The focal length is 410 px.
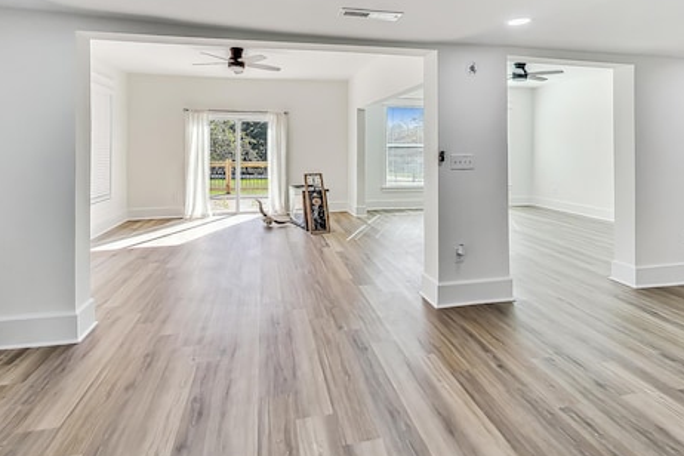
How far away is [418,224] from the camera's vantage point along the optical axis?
7392 millimetres

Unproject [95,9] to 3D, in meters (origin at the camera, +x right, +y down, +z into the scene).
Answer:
(-1.53, -1.36, 2.47)

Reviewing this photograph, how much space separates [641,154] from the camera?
379cm

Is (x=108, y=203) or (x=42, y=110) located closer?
(x=42, y=110)

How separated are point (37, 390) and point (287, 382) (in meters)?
1.32

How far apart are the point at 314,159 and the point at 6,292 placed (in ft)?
20.6

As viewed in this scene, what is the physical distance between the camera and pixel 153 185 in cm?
789

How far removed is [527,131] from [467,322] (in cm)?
788

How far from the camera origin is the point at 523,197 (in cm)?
975

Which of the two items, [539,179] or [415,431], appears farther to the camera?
[539,179]

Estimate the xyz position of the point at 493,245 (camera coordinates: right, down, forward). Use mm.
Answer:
(1303, 136, 3508)

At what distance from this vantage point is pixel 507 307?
3433 millimetres

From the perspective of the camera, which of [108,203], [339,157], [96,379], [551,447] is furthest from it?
[339,157]

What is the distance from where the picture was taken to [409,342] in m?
2.79

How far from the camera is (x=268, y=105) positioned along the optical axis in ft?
26.7

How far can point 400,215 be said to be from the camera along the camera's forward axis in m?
8.50

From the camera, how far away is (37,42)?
2.54 meters

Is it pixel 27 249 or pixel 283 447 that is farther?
pixel 27 249

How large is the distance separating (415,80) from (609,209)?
16.2 feet

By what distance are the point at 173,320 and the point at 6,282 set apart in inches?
42.1

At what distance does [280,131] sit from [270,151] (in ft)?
1.56

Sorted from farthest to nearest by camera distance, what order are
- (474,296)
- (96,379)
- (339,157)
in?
1. (339,157)
2. (474,296)
3. (96,379)

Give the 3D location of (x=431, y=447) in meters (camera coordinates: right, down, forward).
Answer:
(0.38, 0.92, 1.80)
